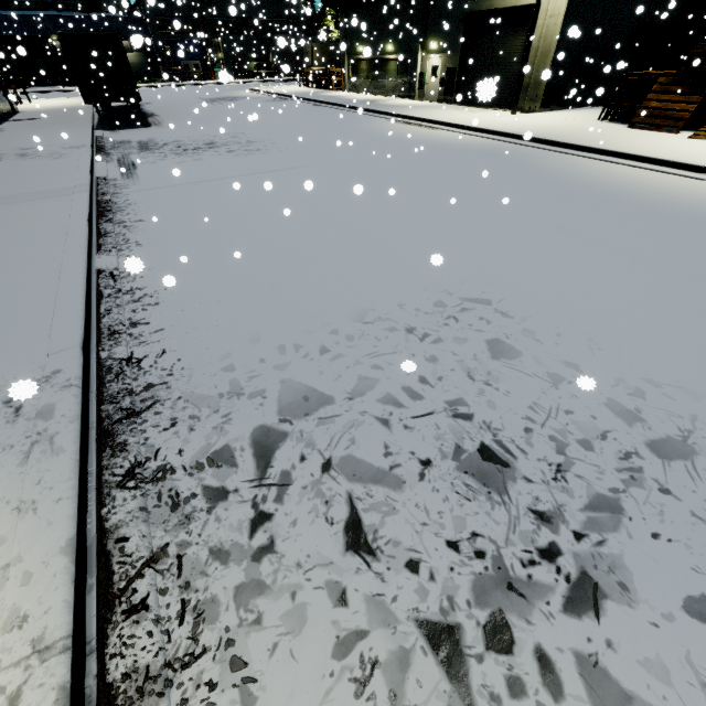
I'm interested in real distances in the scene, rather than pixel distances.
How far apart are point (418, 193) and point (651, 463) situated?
821 centimetres

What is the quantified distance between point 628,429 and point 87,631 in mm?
4630

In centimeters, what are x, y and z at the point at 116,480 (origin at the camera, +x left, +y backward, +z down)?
(202, -302, 109)

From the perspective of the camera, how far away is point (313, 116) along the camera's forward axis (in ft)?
72.1

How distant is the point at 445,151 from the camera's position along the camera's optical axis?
13.4m

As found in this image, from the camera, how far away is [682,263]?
6.09 metres

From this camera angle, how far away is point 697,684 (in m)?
2.05

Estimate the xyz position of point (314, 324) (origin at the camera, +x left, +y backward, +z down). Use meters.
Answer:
(0.53, -4.88, -0.39)

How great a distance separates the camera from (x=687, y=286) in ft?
18.1

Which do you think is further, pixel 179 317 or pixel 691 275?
pixel 691 275

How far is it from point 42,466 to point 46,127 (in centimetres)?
2421

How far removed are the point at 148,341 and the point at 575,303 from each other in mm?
5991

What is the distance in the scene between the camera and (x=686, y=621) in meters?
2.28

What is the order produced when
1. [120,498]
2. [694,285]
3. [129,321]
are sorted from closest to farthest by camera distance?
[120,498] → [129,321] → [694,285]

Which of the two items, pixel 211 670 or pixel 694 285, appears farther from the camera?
pixel 694 285

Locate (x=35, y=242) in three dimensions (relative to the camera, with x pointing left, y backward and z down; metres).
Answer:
(5.97, -6.65, -2.09)

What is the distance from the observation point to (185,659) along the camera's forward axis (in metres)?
2.18

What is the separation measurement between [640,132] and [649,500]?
17.7 m

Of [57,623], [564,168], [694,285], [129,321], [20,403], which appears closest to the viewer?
[57,623]

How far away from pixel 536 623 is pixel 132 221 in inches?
389

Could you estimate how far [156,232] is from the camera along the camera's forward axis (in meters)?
7.63

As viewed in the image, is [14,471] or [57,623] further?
[14,471]

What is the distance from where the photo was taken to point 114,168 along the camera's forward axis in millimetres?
12297
